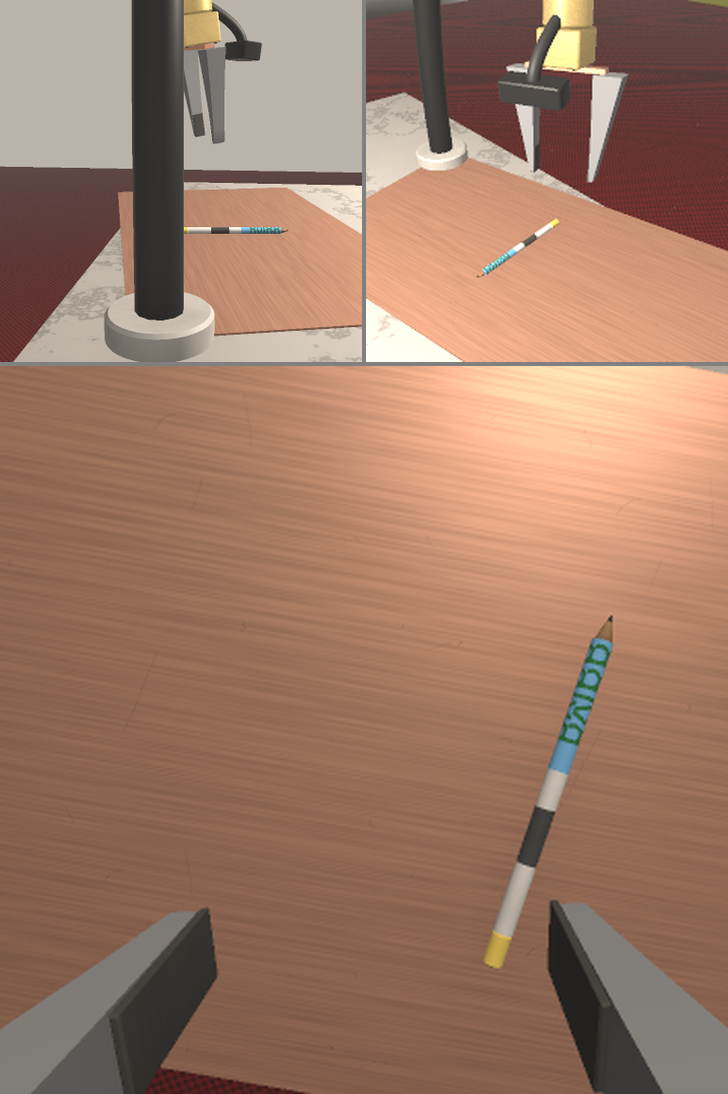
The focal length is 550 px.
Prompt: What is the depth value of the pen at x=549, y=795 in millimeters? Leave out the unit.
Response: 209

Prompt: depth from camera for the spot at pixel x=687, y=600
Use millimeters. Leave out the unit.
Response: 210

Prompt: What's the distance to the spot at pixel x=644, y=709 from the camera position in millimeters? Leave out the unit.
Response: 212

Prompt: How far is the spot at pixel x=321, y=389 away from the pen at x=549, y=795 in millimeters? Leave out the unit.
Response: 180

